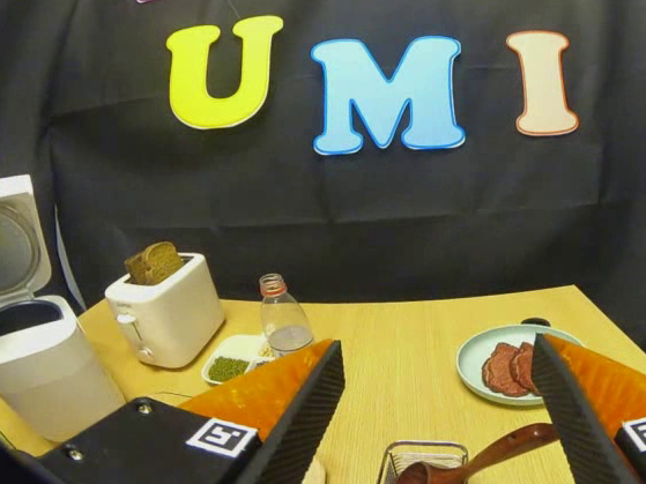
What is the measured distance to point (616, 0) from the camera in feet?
1.658

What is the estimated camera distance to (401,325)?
0.640 m

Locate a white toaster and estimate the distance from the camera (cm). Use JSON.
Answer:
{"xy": [166, 318], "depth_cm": 54.7}

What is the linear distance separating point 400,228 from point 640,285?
0.605 m

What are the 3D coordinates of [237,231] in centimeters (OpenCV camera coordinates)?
(-20.7, -2.2, 87.8)

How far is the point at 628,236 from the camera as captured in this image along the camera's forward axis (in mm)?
634

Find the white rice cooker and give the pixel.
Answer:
[39,360]

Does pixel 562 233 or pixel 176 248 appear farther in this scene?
pixel 176 248

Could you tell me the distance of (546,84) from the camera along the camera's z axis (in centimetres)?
63.6

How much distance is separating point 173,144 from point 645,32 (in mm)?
1216

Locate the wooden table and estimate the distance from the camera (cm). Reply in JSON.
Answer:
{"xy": [409, 389], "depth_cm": 46.9}

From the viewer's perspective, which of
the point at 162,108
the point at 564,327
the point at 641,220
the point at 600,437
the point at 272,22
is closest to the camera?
the point at 600,437

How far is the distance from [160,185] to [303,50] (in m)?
0.518

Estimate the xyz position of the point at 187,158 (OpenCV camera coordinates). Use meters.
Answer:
(-0.346, -0.212, 0.860)

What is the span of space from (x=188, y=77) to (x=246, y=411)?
0.921m

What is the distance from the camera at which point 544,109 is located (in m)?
0.651

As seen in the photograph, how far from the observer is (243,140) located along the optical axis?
0.819 m

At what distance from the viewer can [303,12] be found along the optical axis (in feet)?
2.349

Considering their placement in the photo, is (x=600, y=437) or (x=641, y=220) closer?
(x=600, y=437)

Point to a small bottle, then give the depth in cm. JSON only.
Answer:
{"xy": [284, 320], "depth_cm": 44.1}

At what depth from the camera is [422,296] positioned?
0.818 m
